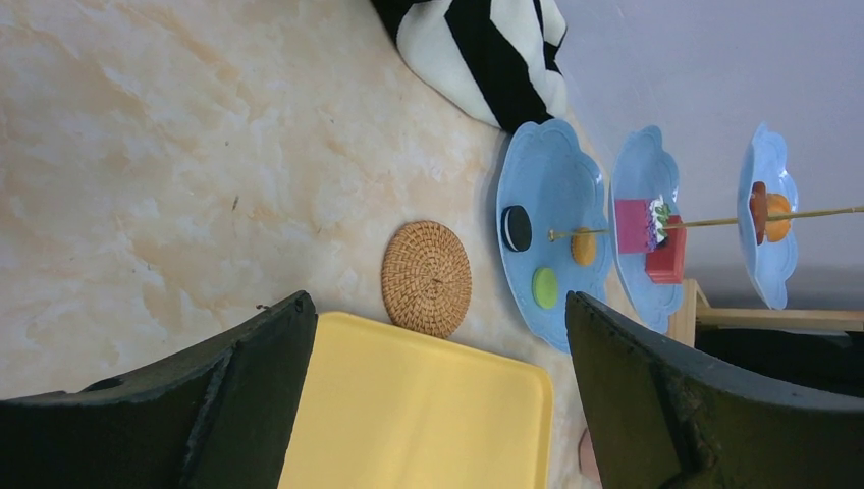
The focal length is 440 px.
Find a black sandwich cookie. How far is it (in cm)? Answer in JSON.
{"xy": [514, 219], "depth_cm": 43.3}
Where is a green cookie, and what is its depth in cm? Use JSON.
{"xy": [544, 284], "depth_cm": 47.4}
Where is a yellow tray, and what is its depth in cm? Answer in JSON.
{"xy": [424, 415], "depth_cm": 33.2}
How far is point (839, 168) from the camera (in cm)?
57.1
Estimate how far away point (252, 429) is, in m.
0.100
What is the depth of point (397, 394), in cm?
31.4
